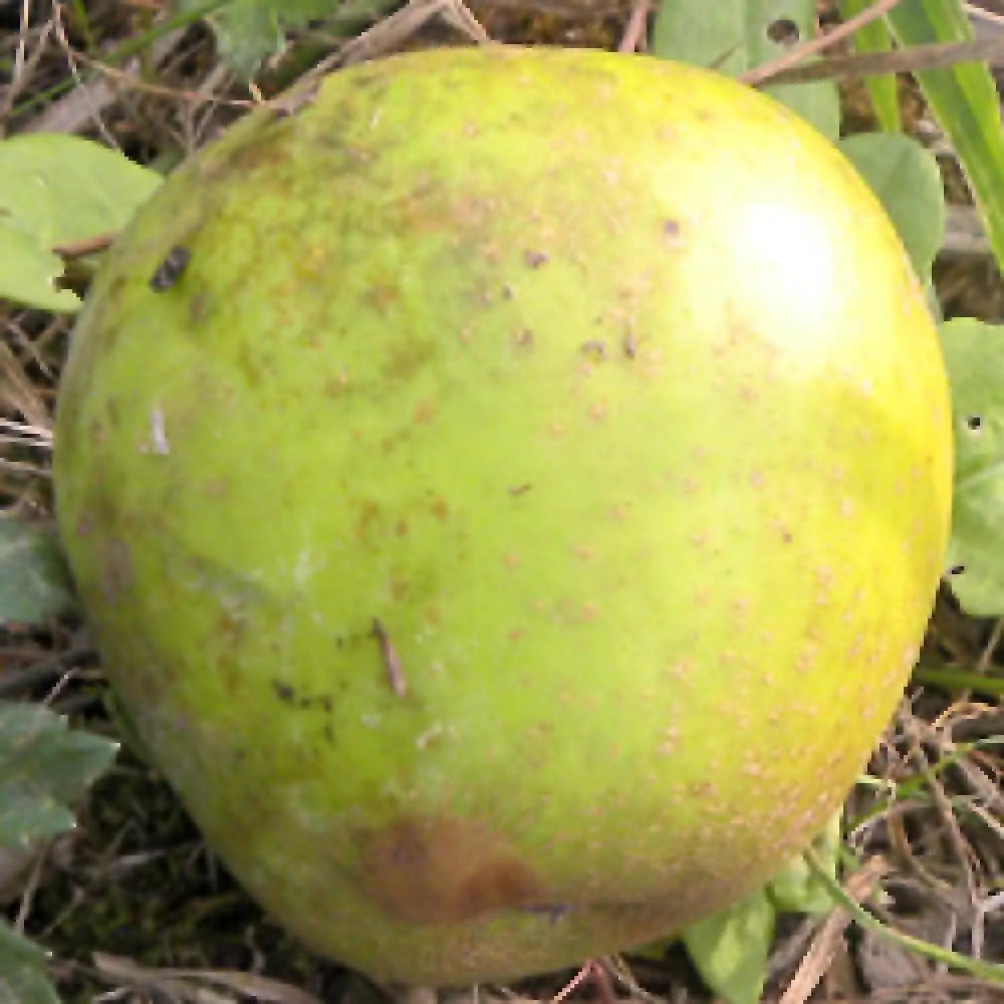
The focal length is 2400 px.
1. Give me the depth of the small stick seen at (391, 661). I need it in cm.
19
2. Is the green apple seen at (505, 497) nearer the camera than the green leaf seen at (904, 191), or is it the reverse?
green apple
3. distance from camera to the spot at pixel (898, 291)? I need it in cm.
20
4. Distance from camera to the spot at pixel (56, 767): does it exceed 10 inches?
no
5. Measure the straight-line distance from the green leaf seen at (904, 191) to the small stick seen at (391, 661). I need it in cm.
9
